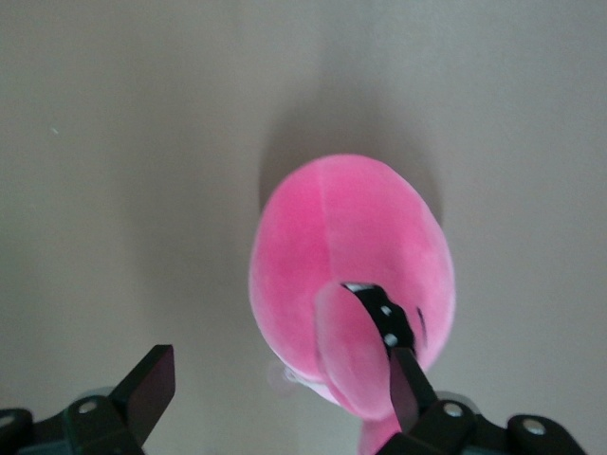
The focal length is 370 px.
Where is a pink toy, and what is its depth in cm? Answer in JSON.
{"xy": [346, 227], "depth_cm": 20.1}
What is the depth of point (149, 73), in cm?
29.0
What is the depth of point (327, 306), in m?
0.179
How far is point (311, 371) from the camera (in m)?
0.200
